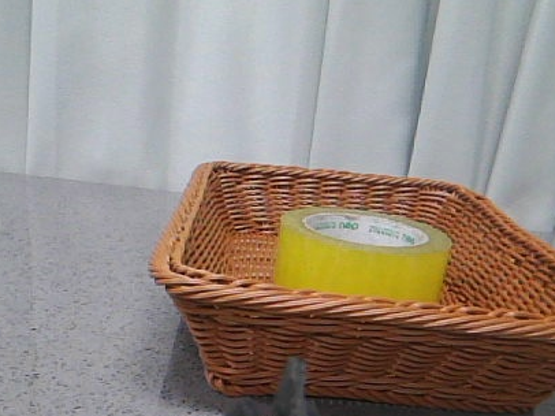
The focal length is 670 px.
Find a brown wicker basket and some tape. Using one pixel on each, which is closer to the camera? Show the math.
Brown wicker basket: pixel (250, 293), depth ~ 28.8 cm
Tape: pixel (362, 255), depth ~ 38.8 cm
Compare the depths: 28.8 < 38.8
Closer: brown wicker basket
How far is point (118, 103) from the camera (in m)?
0.739
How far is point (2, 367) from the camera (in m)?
0.341
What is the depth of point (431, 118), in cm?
74.9
